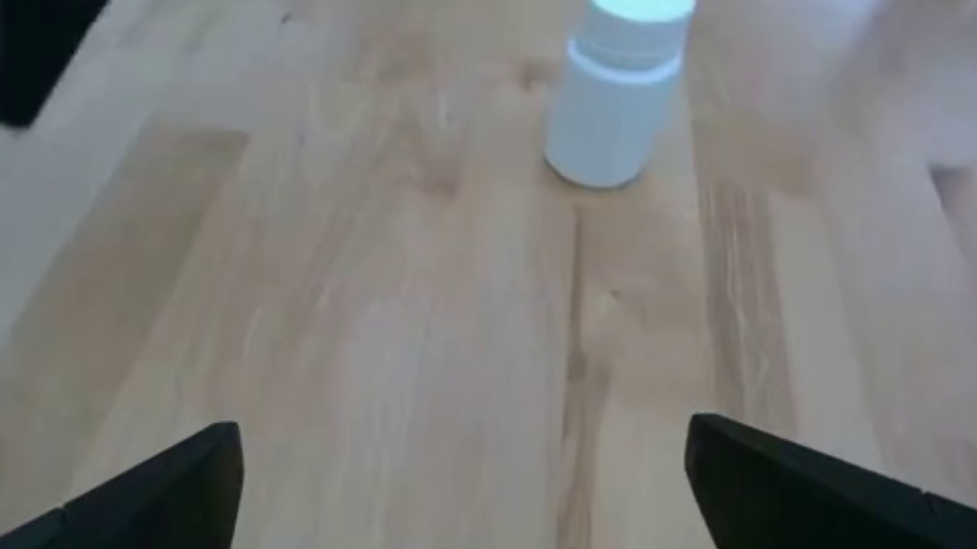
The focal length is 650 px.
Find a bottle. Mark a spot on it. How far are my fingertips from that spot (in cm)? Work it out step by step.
Where the fingertips would meet: pixel (460, 439), depth ≈ 11.0 cm
Bottle: pixel (624, 61), depth ≈ 21.6 cm
Forward = object depth - fingertip depth = 21.6 - 11.0 = 10.6 cm
Right of the fingertips ≈ 6.5 cm
Down from the fingertips ≈ -10.8 cm
Straight-line distance = √(forward² + right² + down²) = √(10.6² + 6.5² + (-10.8)²) = 16.5 cm
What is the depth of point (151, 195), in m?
0.259
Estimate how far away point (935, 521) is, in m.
0.067
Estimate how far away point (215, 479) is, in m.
0.093
